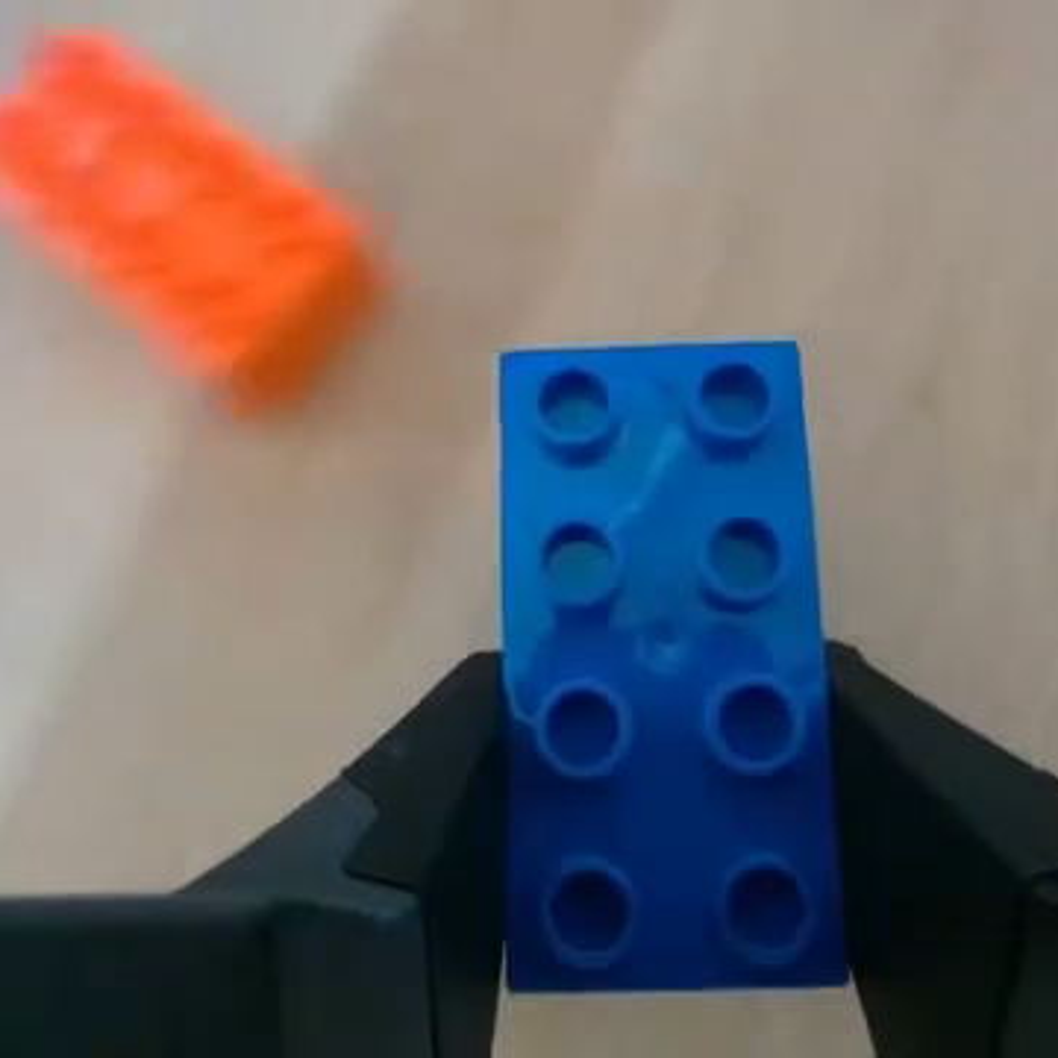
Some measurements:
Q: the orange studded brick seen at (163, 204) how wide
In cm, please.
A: 3.4
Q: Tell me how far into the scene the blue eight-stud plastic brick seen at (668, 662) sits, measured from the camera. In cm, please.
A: 8.9
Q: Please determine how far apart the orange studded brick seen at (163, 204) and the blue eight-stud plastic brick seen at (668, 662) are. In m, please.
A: 0.110
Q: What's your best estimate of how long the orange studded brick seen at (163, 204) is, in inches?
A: 2.6
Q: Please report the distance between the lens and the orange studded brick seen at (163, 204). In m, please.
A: 0.144
